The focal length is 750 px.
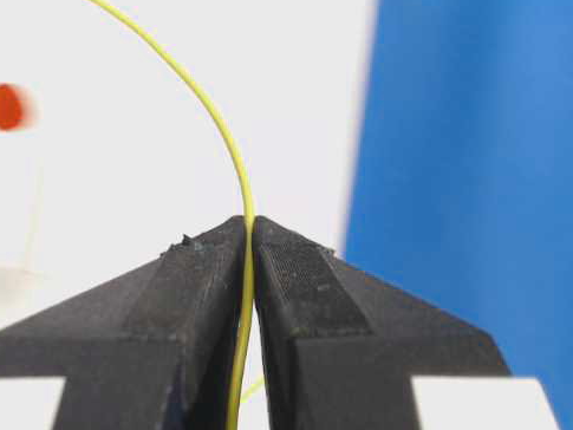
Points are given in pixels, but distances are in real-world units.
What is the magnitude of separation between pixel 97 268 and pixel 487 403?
7.47 inches

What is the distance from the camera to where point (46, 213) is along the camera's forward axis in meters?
0.223

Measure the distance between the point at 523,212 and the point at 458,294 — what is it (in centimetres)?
3.9

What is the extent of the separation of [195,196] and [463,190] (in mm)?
97

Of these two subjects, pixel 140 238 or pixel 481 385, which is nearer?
pixel 481 385

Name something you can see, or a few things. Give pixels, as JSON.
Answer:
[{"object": "solder", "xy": [248, 200]}]

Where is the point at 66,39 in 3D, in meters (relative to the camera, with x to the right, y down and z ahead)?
(-0.067, -0.054, 0.227)

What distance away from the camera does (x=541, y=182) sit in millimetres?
279

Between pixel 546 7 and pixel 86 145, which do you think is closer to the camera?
pixel 86 145

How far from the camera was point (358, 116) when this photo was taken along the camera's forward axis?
0.877 ft

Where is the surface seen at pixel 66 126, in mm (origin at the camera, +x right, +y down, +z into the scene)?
(-67, -27, 226)

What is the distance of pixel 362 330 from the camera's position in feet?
0.271

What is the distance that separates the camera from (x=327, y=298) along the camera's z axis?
0.097 metres

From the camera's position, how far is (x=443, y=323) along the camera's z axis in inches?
3.31

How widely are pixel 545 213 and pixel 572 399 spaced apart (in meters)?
0.067

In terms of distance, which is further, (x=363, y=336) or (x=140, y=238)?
(x=140, y=238)

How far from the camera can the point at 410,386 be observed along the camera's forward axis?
0.232ft

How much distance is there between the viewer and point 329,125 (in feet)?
0.860
